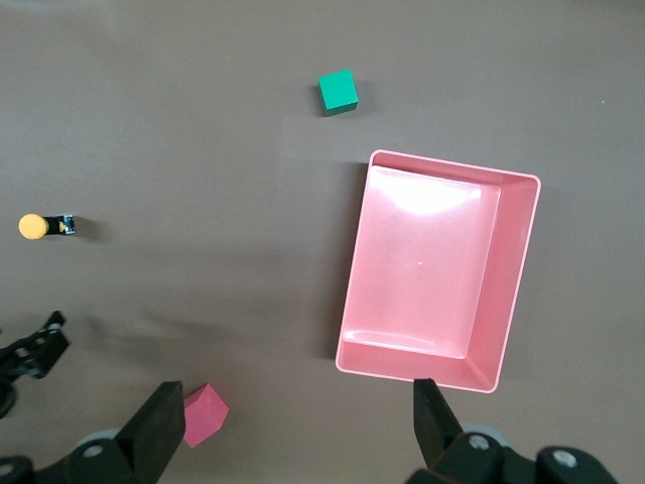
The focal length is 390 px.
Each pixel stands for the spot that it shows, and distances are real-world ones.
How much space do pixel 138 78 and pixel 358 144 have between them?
363 millimetres

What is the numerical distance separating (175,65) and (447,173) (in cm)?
45.9

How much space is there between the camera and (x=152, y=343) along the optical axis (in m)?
0.661

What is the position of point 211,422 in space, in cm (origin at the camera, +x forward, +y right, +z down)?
(60.8, -17.9, 28.2)

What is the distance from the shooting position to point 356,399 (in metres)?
0.672

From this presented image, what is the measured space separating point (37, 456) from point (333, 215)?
2.207 feet

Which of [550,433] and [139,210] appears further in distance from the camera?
[550,433]

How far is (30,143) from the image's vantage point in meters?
0.623

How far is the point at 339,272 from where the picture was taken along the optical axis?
648mm

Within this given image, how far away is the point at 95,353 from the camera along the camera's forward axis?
664 millimetres

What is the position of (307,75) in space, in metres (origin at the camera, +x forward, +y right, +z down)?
(0.612, -0.027, -0.265)

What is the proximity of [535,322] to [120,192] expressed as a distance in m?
0.725

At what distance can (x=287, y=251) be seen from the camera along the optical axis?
25.36 inches

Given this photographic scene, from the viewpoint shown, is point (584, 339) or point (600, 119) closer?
point (600, 119)

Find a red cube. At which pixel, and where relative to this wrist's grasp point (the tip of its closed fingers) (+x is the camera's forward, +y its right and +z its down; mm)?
(204,413), offset (442, -178, 207)

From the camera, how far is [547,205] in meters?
0.633

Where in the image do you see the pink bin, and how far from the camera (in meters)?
(509, 292), 0.571 meters

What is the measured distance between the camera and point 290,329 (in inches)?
25.90

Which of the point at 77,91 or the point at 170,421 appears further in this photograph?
the point at 77,91
